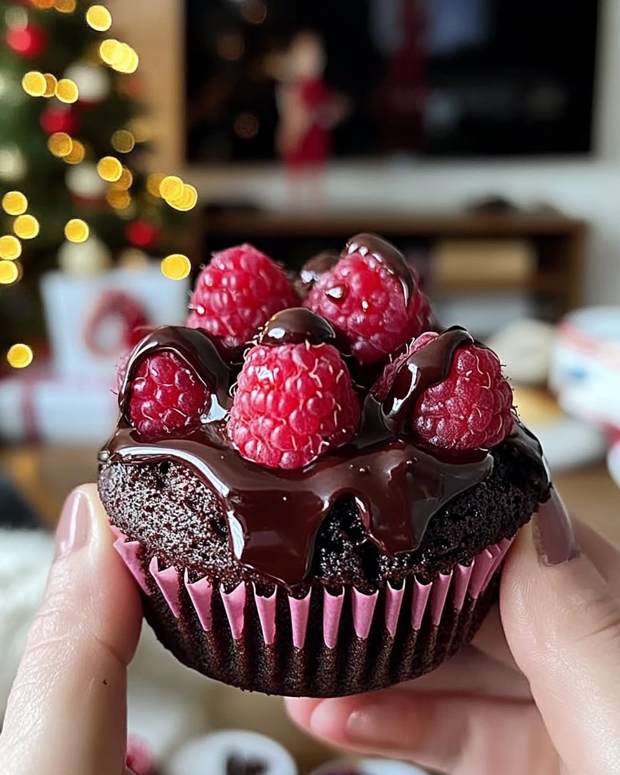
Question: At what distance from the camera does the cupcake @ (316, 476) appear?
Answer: 0.213 meters

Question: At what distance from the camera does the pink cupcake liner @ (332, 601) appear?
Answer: 0.225 meters

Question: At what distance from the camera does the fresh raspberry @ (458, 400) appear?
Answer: 0.217 meters

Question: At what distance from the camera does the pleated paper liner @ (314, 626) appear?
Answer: 0.230 meters

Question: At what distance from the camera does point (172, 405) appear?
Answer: 0.224 meters

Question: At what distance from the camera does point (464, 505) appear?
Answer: 0.223 meters

